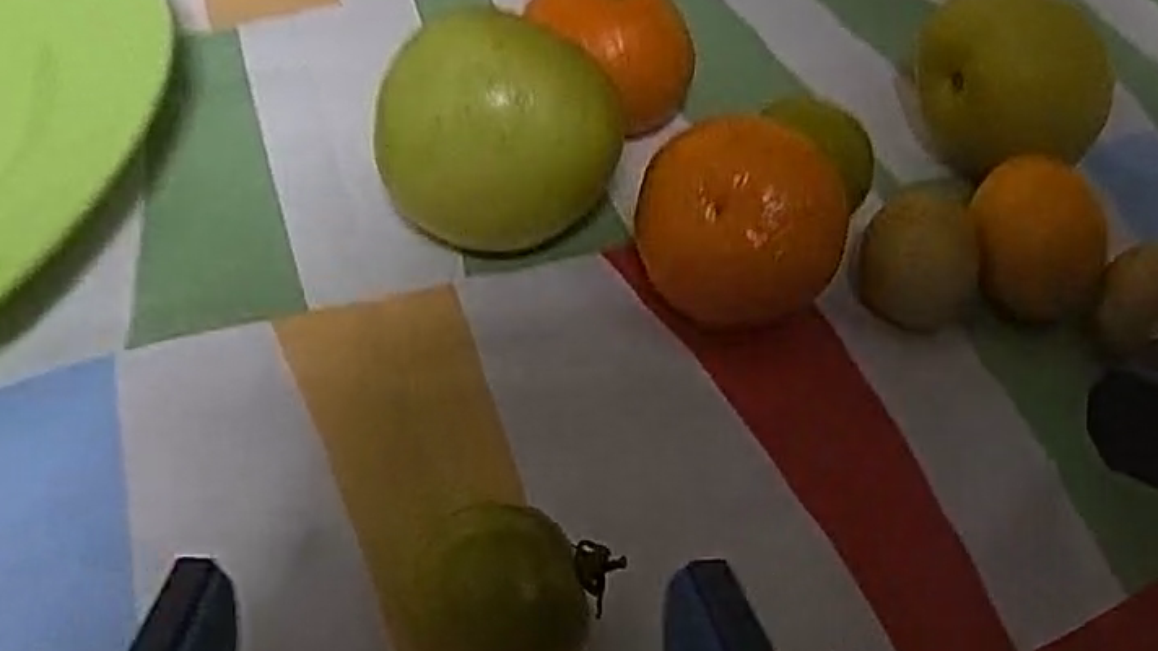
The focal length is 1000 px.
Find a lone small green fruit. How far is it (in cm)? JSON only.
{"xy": [503, 598], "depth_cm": 13.4}
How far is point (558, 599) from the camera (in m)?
0.136
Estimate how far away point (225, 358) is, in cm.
19.1
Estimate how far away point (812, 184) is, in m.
0.174
